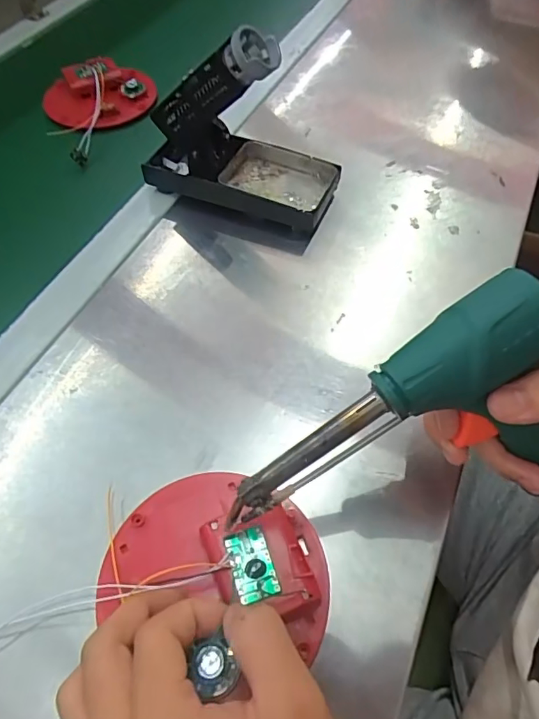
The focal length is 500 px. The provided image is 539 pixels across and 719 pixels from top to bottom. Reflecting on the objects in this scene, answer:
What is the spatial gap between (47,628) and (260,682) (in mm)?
140

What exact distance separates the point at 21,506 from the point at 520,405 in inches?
11.17

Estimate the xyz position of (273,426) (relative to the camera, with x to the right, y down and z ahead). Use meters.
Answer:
(0.003, 0.044, 0.327)

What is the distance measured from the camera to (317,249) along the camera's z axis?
1.384ft

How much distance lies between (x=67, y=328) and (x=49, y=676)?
224 mm

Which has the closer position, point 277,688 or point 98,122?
point 277,688

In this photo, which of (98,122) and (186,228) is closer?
(186,228)

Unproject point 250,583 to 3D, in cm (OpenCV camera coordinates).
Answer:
(-1.0, 11.4, 25.3)

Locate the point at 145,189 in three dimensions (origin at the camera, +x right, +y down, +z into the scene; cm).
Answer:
(-11.6, -15.8, 46.2)

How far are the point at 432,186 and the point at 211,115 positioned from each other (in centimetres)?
21.3

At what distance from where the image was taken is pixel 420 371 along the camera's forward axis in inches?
8.86

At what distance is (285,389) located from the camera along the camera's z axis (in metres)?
0.34

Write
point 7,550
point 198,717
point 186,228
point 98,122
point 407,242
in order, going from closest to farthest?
point 198,717 < point 7,550 < point 407,242 < point 186,228 < point 98,122

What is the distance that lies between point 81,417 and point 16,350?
0.08m

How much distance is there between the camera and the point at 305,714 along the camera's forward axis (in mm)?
186

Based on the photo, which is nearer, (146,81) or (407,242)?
(407,242)

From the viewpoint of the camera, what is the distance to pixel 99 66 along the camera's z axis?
56.4 centimetres

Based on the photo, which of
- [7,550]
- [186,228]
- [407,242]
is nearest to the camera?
[7,550]

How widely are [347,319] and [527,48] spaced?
3.188ft

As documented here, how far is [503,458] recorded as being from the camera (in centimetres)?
27.5

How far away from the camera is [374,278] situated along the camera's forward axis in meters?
0.41

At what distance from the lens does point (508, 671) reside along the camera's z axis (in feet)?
1.10

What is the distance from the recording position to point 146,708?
18.3 centimetres
